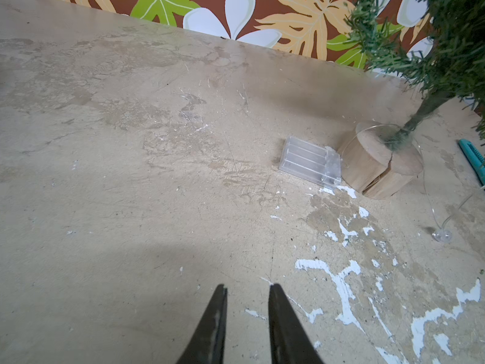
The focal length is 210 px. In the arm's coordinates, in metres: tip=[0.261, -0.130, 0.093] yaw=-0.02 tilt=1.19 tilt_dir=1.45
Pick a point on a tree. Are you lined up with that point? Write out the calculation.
Tree: pixel (483, 58)
Spot straight below the gripper: (222, 324)
Gap right in the image ≈ 0.164 m
Gap up in the image ≈ 0.144 m
Image right, in the arm's axes = (cos(yaw), sin(yaw)) = (cos(-0.02), sin(-0.02)) = (1.000, -0.020)
Image up, in the arm's axes = (-sin(yaw), cos(yaw)) = (0.020, 1.000)
Move = gap right · image right + gap up · image up = 0.164 · (1.000, -0.020) + 0.144 · (0.020, 1.000) = (0.167, 0.141) m
Goal = tip + move = (0.261, -0.130) + (0.167, 0.141) = (0.428, 0.011) m
Distance to move = √(0.167² + 0.141²) = 0.219 m
Lined up (within 0.02 m)? 0.219 ≥ 0.02, so no
